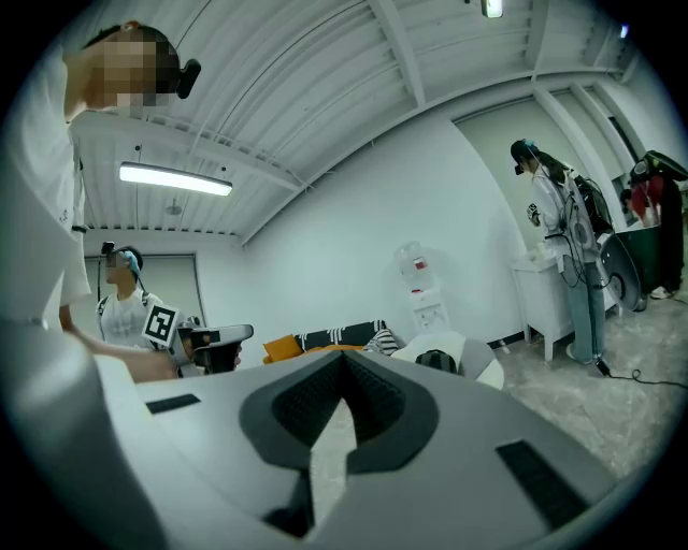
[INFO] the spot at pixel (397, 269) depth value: 170.7 centimeters
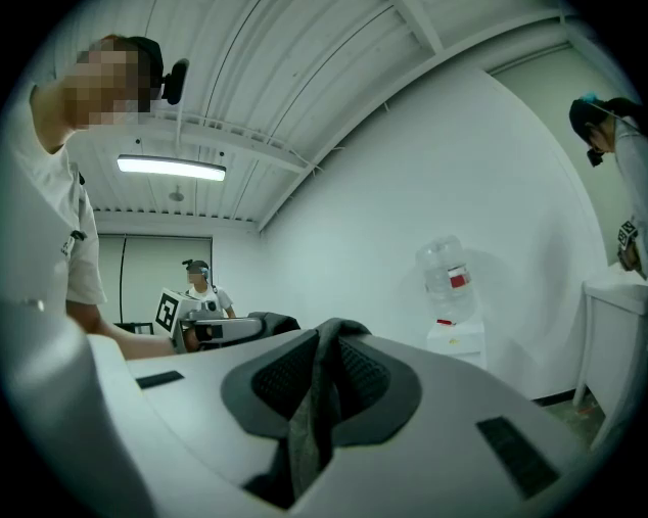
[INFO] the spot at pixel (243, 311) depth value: 262.4 centimeters
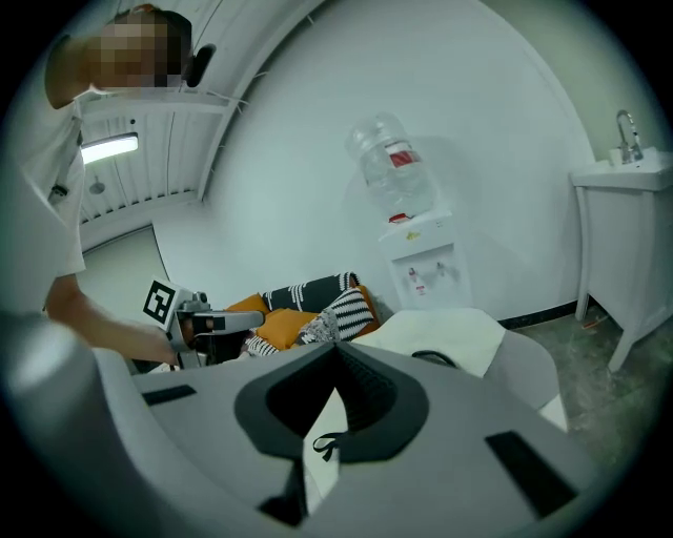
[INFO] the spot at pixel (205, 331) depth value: 17.9 centimeters
